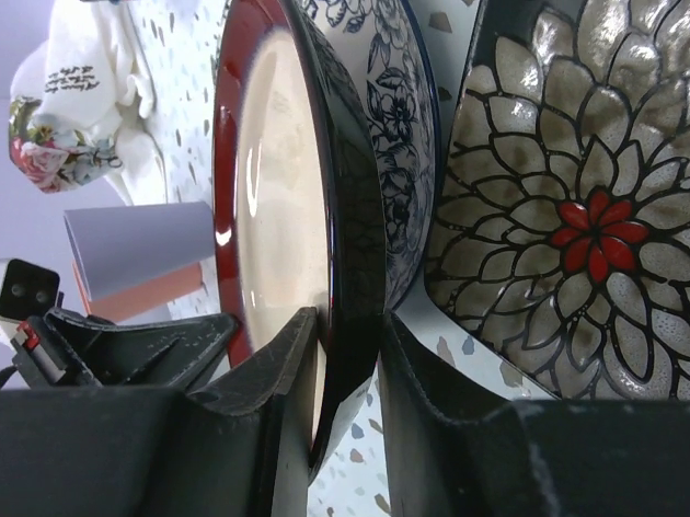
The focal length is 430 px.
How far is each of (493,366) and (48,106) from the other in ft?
1.694

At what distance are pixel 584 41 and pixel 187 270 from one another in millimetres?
477

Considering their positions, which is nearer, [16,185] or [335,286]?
[335,286]

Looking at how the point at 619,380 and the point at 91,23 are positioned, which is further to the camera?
the point at 91,23

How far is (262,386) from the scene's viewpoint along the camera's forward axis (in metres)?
0.082

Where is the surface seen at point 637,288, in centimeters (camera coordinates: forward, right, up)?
(13.1, 9.1, -0.9)

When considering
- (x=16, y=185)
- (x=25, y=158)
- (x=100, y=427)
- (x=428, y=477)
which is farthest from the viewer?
(x=16, y=185)

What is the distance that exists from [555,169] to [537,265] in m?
0.034

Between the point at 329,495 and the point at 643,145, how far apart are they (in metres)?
0.380

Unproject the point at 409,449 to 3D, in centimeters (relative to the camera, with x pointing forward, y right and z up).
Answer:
(7.1, 1.1, -3.2)

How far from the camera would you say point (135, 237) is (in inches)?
15.96

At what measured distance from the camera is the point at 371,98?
8.16 inches

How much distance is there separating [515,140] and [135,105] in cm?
54.9

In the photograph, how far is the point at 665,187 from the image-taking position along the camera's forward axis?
0.121 metres

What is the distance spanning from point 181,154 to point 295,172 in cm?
33.8

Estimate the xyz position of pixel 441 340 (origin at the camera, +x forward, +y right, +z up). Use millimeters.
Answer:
(222, 50, -42)

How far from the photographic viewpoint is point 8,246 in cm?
68.5

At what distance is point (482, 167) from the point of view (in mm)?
154

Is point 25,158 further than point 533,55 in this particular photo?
Yes

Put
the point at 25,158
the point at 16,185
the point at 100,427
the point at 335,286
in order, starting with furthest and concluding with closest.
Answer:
the point at 16,185 > the point at 25,158 > the point at 335,286 > the point at 100,427

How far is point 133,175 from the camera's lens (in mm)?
618

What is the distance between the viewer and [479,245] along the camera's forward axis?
164 millimetres

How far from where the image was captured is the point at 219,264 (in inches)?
10.97
